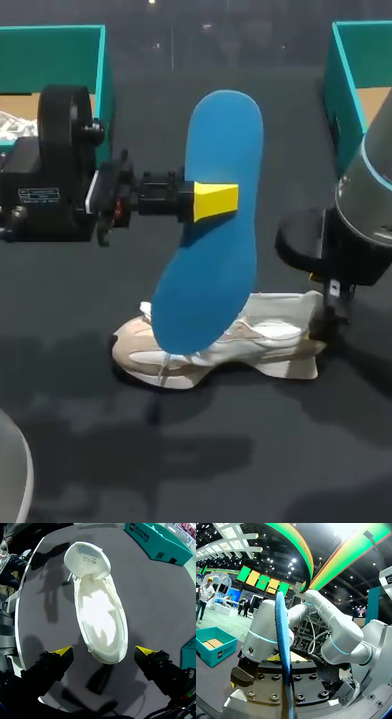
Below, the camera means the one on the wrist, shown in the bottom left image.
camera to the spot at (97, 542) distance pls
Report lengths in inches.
11.3 inches
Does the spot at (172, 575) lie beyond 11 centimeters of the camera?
yes
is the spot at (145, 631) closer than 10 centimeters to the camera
no
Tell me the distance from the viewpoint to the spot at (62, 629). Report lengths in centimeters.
23.1 centimeters
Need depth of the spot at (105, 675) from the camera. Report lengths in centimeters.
20.7 centimeters
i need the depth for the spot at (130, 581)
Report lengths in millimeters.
244 millimeters
